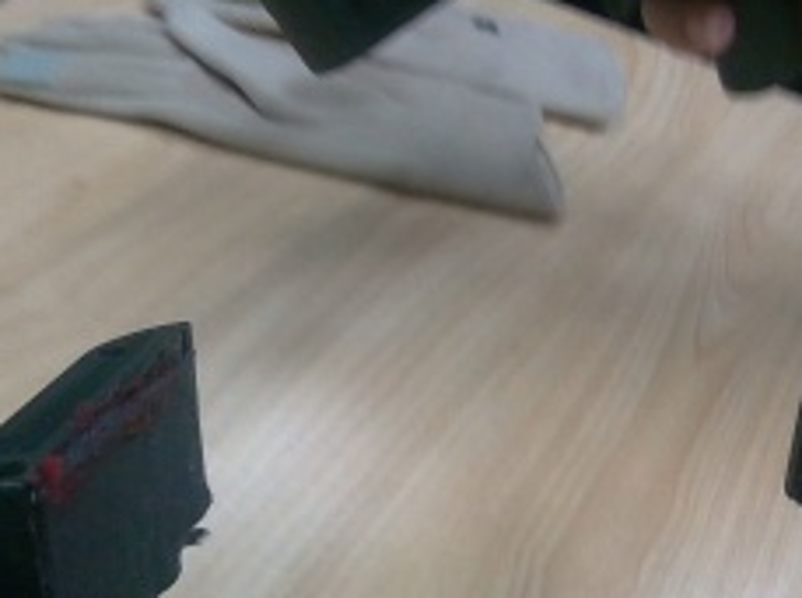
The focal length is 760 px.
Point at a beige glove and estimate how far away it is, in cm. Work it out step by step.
Location: (386, 127)
Endpoints: (26, 32), (544, 155)
Size in the image = √((544 - 26)² + (155 - 32)²) = 532 px
Real size ≈ 23.0 cm
Depth = focal length × real size / size in the image = 760 × 23.0 / 532 = 32.9 cm
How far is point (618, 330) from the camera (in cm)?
26.9
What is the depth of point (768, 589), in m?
0.205
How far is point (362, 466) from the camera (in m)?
0.214
